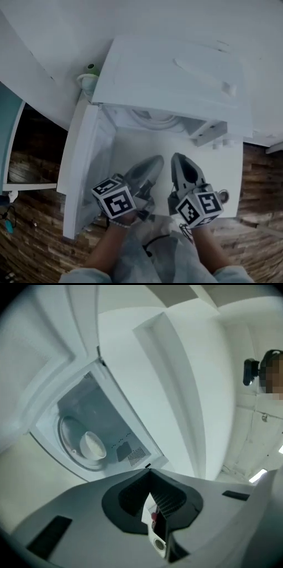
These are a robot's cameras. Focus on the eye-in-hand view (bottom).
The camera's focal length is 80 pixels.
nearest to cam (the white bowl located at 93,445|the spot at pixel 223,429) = white bowl located at 93,445
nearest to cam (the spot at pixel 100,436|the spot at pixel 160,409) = spot at pixel 100,436
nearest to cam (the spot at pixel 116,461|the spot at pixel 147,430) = spot at pixel 147,430
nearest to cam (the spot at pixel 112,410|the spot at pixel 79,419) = spot at pixel 79,419
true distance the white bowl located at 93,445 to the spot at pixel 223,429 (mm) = 1581
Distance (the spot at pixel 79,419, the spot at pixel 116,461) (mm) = 246
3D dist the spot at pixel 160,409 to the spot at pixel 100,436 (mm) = 409
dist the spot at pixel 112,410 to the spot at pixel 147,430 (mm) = 269
